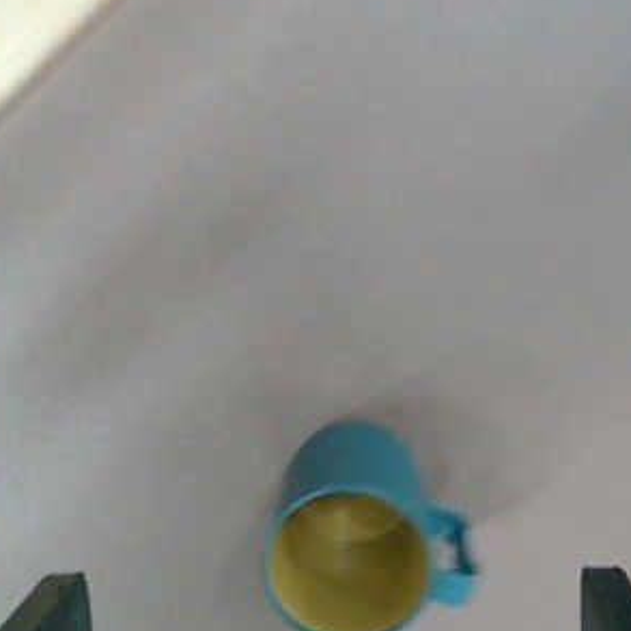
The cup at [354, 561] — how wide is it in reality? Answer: The real width of the cup at [354, 561] is roughly 85mm.
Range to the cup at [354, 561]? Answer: The distance from the camera to the cup at [354, 561] is 442mm.
